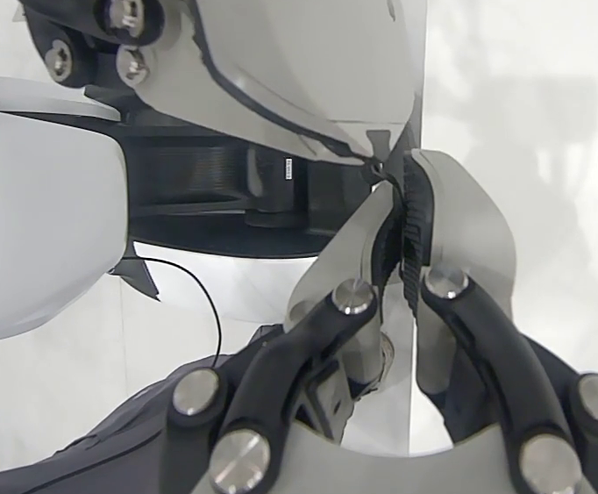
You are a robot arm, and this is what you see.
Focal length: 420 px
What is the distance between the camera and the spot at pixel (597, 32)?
Around 17.9 centimetres.
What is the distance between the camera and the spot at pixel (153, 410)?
Around 74.0 centimetres.
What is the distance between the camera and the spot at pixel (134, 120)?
Around 87.7 centimetres.
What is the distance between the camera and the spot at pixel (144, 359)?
Around 187.4 centimetres.
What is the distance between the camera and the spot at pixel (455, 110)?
Around 23.3 centimetres.
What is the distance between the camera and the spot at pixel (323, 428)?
Around 8.4 centimetres.
